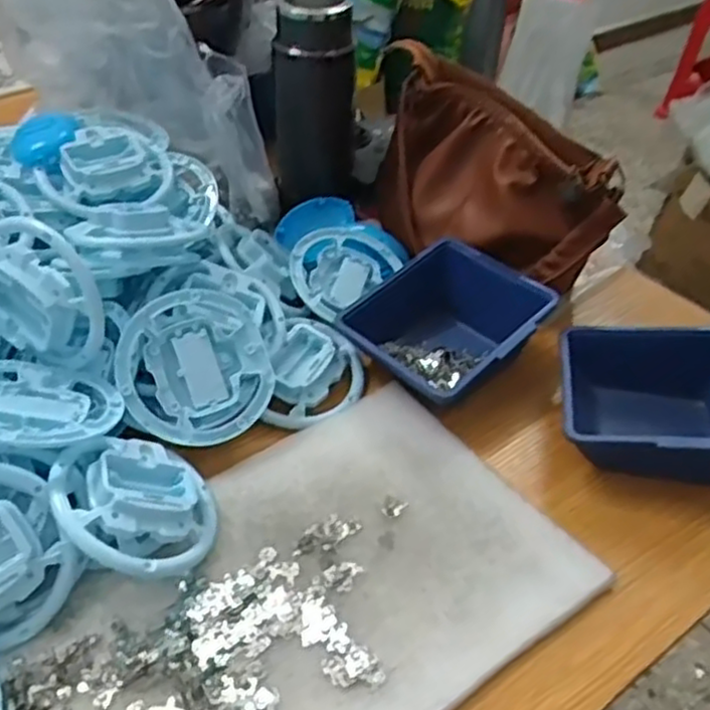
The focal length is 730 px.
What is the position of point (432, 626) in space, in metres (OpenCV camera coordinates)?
(0.045, 0.156, 0.421)

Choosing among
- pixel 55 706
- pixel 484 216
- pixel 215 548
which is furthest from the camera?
pixel 484 216

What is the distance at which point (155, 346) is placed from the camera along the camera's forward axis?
49.6 cm

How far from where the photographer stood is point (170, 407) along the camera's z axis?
494mm

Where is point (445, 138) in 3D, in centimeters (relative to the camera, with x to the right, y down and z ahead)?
(7.7, -18.5, 62.5)

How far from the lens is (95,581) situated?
0.440 m

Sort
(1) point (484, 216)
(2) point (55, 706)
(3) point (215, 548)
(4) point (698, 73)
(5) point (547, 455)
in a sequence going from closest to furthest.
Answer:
(2) point (55, 706) → (3) point (215, 548) → (5) point (547, 455) → (1) point (484, 216) → (4) point (698, 73)

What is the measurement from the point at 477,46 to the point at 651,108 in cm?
206.3

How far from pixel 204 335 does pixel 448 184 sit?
0.259 m

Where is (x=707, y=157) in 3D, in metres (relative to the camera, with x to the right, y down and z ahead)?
(0.740, -0.415, 1.534)

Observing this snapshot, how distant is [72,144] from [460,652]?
45.5 centimetres

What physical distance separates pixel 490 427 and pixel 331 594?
19.9cm

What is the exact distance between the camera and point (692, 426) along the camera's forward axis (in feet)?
1.740

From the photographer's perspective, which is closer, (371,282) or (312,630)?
(312,630)

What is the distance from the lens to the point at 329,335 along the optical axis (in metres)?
0.584

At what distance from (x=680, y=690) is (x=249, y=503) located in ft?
2.984

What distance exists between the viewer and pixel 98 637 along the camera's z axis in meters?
0.410

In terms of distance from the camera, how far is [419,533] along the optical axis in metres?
0.469

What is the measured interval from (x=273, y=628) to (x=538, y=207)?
14.94 inches

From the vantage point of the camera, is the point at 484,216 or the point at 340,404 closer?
the point at 340,404

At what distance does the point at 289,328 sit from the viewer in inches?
22.58

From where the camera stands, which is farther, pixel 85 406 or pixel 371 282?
pixel 371 282

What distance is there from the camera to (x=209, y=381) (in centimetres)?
50.5
